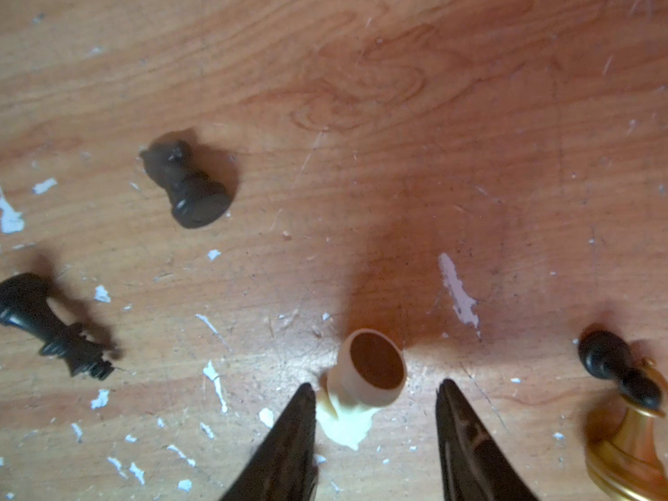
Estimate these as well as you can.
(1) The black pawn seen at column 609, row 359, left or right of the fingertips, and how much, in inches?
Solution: Roughly 3.0 inches to the right.
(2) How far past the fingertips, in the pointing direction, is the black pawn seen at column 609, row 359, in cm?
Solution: Around 1.0 centimeters to go.
